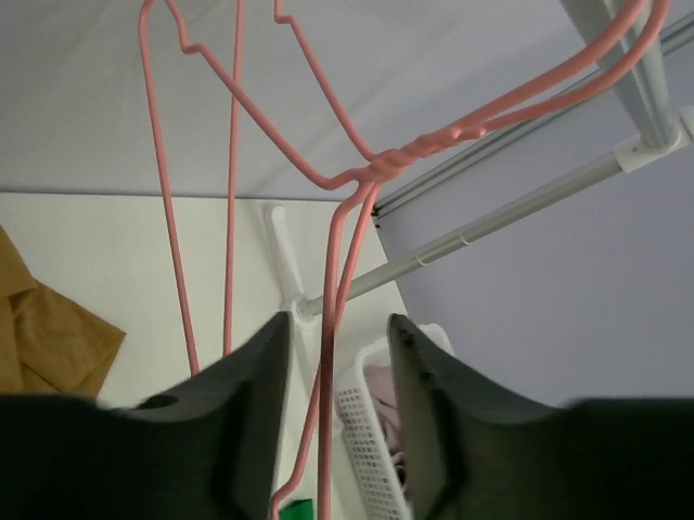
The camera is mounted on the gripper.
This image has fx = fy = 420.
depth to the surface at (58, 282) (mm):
442
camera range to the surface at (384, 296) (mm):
854
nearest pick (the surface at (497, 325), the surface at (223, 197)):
surface at (223, 197)
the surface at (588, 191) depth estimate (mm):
729
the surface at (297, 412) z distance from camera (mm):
76
